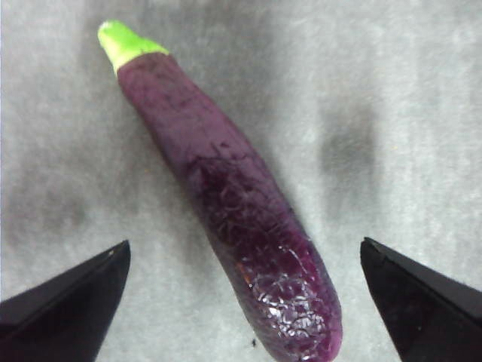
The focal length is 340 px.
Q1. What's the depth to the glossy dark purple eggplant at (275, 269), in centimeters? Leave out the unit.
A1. 13.6

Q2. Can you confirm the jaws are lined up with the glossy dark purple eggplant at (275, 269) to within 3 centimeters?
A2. Yep.

